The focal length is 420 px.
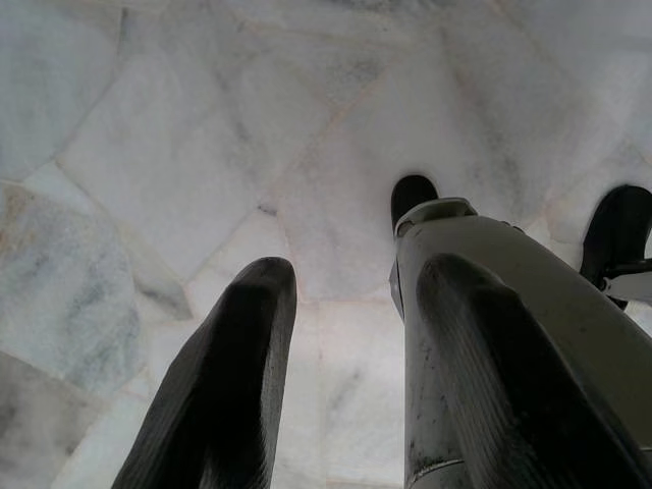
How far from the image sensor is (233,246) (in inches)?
25.67

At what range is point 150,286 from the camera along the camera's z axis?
68.6 centimetres

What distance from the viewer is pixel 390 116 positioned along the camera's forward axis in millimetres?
587

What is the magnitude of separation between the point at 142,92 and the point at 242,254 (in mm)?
288

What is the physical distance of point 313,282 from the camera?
2.115ft

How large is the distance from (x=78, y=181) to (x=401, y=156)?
0.518 metres

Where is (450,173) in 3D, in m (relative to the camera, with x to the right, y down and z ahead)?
(0.172, -0.100, 0.592)

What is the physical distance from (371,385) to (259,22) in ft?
1.870

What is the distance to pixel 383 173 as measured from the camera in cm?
60.2

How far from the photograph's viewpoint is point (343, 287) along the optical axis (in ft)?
2.097

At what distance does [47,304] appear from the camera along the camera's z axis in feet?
2.385

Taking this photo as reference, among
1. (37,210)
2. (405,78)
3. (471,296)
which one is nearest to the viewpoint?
(471,296)

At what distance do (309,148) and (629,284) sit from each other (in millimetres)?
481

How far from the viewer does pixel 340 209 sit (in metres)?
0.619

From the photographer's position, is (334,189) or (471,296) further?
(334,189)

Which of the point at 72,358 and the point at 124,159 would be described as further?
the point at 72,358

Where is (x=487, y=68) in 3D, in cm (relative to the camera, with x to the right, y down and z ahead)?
(21.5, -23.9, 56.4)

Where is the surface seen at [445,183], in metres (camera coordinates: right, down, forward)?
(0.166, -0.086, 0.595)

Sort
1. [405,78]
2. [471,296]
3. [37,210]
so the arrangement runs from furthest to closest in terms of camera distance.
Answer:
[37,210] > [405,78] > [471,296]

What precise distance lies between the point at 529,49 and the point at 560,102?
0.273 feet

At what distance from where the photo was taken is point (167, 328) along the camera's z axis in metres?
0.693

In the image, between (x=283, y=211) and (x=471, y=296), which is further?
(x=283, y=211)

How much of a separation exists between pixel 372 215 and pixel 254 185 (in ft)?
0.604
